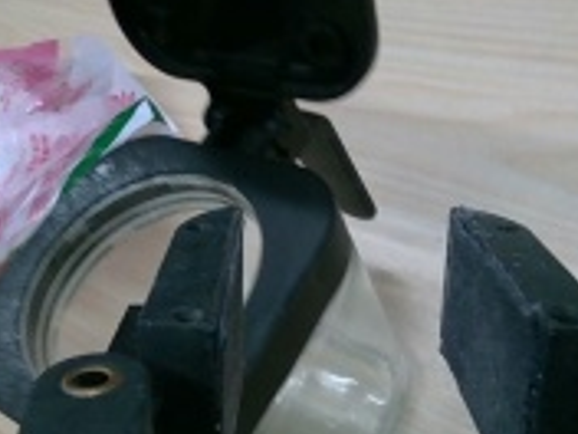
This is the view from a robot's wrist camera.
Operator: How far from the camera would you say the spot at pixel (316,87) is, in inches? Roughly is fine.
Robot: 6
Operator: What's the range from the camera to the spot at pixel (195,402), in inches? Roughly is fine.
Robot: 3
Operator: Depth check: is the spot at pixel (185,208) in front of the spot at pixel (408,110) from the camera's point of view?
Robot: Yes
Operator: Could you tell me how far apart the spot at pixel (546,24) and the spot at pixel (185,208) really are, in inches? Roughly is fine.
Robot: 7
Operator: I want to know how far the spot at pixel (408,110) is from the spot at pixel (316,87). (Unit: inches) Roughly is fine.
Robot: 5
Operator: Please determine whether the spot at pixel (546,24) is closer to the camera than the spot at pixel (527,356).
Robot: No
